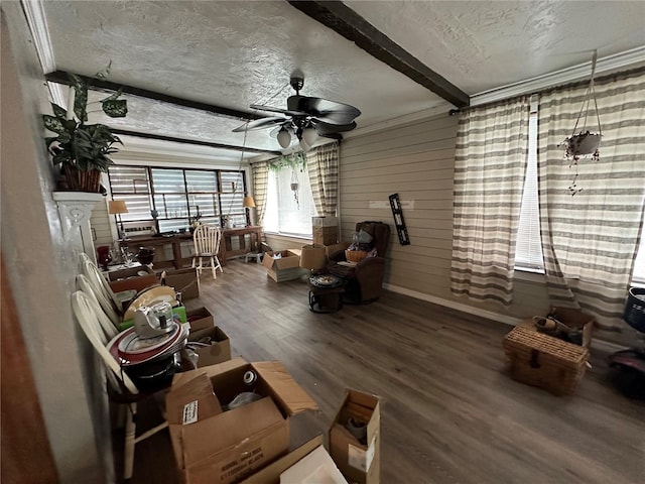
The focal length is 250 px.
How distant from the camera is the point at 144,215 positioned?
529cm

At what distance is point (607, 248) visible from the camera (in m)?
2.13

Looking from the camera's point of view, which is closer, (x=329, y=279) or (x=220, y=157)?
(x=329, y=279)

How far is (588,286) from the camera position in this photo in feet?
7.40

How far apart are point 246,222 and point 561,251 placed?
20.5 ft

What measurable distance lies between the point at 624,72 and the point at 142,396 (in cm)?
393

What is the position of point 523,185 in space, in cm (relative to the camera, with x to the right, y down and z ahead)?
(202, -57, 252)

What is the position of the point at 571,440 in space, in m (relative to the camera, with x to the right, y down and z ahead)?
(1.46, 1.16, 1.47)

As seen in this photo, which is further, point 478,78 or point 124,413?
point 478,78

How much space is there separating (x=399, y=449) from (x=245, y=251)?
223 inches

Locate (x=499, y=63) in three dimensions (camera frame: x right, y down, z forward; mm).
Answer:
(1490, -1507, 2117)

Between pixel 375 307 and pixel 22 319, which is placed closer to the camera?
pixel 22 319

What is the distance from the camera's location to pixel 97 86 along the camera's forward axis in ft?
7.63

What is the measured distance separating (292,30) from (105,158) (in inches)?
55.6

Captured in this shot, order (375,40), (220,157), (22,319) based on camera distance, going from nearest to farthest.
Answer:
(22,319), (375,40), (220,157)

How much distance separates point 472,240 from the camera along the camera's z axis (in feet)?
9.55

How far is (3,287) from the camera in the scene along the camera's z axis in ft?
2.62

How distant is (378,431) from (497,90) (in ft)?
10.6

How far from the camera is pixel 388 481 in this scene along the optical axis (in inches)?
50.0

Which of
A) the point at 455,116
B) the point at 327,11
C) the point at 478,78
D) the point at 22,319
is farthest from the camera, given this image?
the point at 455,116

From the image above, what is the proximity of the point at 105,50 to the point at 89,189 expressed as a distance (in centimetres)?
135

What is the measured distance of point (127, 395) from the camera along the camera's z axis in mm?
1236

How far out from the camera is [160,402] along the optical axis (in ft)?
6.15
